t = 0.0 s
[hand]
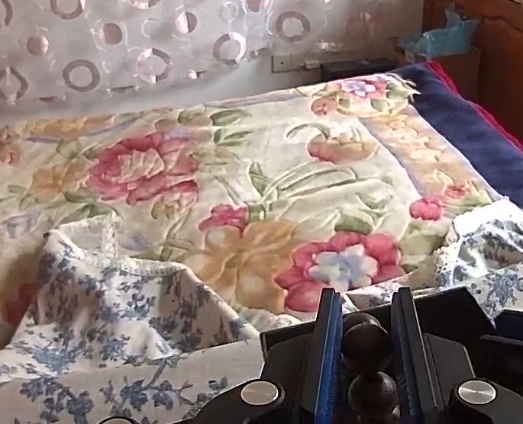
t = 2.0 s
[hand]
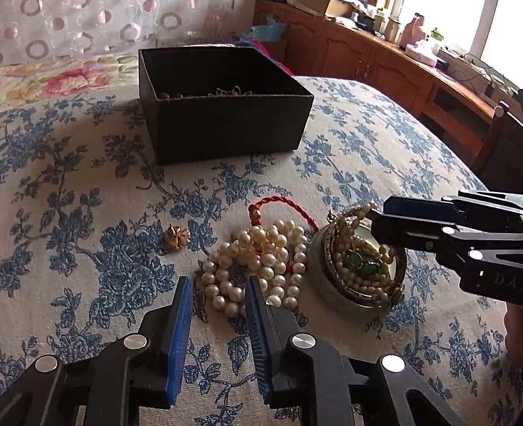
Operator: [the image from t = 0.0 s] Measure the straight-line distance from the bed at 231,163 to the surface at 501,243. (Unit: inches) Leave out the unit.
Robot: 23.8
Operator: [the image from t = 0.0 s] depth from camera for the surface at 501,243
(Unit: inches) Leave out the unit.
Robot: 28.4
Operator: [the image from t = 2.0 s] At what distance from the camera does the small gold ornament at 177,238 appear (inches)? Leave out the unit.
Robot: 6.7
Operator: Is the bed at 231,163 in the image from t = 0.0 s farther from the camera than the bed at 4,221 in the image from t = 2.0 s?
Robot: Yes
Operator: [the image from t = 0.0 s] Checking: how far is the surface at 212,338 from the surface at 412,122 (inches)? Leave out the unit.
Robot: 32.0
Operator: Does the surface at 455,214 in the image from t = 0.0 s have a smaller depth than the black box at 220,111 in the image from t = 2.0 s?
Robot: No
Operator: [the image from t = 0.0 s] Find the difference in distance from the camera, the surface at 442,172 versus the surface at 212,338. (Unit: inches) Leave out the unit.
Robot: 13.3
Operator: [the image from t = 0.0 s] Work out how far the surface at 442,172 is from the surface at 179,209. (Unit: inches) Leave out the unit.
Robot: 22.3
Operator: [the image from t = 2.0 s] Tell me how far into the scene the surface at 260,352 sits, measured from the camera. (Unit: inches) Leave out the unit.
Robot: 3.1
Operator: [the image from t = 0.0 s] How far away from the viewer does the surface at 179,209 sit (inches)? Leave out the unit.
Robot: 36.5
